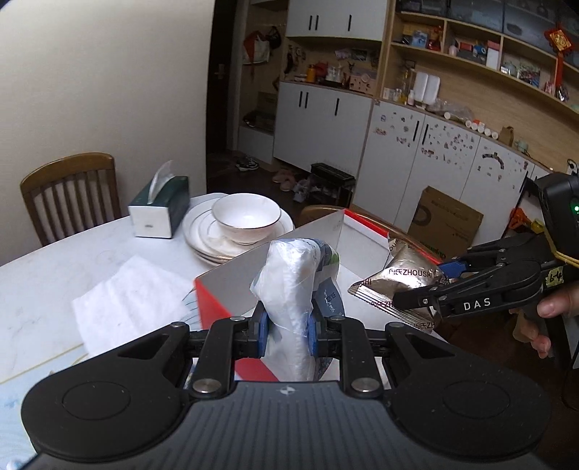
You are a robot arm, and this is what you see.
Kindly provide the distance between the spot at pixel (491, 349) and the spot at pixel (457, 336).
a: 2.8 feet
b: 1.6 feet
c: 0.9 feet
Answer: c
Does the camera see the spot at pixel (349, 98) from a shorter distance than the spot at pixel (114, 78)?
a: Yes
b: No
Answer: b
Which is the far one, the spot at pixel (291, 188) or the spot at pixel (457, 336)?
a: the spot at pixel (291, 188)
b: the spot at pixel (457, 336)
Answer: a
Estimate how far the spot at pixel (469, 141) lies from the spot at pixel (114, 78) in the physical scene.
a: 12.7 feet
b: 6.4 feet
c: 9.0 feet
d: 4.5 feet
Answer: b
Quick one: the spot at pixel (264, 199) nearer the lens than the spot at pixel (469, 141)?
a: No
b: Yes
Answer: b
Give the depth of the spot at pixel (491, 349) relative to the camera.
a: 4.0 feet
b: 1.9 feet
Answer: a
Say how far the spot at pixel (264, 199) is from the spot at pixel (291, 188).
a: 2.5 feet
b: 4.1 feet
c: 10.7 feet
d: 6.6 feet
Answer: d
